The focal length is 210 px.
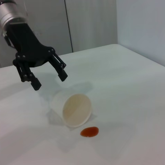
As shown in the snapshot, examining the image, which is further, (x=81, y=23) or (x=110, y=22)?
(x=81, y=23)

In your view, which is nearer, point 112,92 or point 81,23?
point 112,92

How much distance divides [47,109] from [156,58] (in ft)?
1.42

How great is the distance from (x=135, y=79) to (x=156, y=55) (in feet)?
0.56

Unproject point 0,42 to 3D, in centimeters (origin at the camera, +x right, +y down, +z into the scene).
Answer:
(-61.7, -30.4, 162.0)

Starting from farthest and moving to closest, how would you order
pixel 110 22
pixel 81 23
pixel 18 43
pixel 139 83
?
pixel 81 23
pixel 110 22
pixel 139 83
pixel 18 43

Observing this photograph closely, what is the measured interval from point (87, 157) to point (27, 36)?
262 millimetres

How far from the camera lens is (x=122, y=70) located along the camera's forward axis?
27.04 inches

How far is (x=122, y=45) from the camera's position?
0.93m

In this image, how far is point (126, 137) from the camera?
409 mm

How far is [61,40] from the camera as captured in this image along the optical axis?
1592mm

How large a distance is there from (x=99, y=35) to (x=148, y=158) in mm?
964

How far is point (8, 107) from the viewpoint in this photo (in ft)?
1.80

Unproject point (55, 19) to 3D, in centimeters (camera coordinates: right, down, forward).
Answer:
(-19.2, -45.3, 152.2)

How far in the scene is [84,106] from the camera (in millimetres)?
461

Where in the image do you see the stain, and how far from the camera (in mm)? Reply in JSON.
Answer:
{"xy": [89, 132], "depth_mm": 432}

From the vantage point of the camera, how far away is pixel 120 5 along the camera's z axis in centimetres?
86.2

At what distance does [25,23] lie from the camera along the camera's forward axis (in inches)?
17.50
